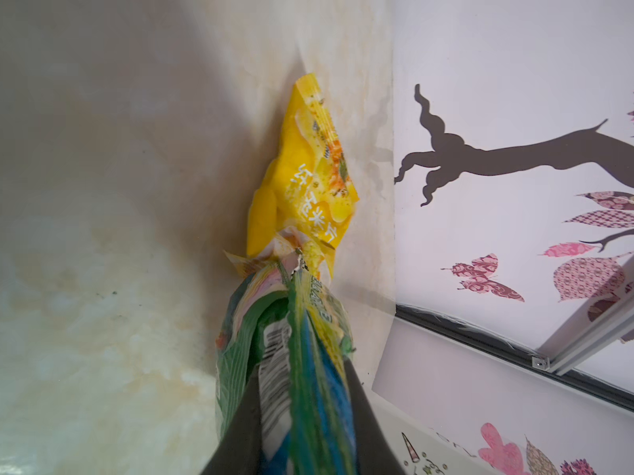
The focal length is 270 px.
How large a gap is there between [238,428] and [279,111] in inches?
6.72

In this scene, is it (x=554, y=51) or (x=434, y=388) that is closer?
(x=554, y=51)

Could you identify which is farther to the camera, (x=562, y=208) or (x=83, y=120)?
(x=562, y=208)

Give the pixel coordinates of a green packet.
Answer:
(275, 325)

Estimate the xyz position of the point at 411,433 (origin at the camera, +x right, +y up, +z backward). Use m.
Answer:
(0.080, -0.158, -0.243)

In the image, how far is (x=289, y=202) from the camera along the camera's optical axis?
163mm

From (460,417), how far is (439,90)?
80.9cm

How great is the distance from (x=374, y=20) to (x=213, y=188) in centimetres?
26.3

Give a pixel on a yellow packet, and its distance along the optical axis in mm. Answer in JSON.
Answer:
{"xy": [296, 185], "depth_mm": 167}

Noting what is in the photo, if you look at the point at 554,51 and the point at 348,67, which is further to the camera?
the point at 554,51

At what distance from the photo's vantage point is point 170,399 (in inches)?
6.03

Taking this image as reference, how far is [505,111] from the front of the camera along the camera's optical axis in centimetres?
39.8

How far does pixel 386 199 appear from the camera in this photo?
49.1 cm

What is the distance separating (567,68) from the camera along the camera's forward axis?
335 mm

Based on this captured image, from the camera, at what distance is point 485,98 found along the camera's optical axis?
1.298 feet

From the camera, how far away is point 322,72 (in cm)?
21.8

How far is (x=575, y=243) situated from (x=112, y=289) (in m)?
0.688

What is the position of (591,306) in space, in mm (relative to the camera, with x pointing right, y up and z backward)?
(573, -134, -607)

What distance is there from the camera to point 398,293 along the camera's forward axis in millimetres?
938
